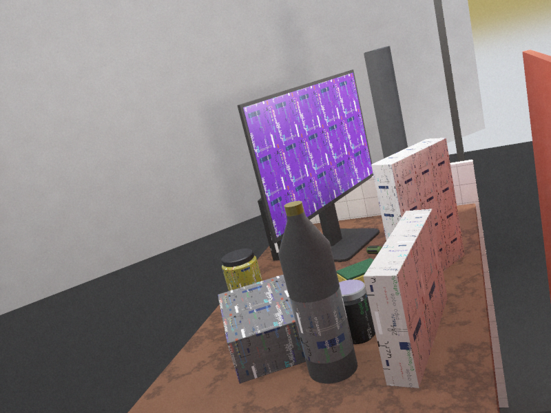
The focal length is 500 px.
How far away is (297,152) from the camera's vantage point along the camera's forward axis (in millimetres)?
1306

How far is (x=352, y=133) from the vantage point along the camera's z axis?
1533 millimetres

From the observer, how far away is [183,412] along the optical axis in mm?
877

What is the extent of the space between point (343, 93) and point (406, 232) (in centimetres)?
71.3

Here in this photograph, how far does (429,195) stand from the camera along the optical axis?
3.606 feet

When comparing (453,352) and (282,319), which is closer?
(453,352)

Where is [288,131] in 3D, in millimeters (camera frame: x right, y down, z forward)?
(32, -192, 1279)

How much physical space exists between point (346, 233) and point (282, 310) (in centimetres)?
60.0

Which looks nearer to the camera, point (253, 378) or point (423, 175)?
point (253, 378)

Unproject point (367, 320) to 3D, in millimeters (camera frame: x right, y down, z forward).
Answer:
(171, 212, 936)

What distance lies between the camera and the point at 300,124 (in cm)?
132.1

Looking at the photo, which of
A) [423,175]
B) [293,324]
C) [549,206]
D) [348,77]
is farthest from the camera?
[348,77]

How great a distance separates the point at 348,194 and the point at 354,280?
722 millimetres

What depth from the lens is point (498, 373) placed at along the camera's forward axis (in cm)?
169.5

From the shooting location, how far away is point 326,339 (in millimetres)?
832

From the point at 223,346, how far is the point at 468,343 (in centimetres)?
48.7

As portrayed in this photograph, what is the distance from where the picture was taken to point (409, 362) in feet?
2.56
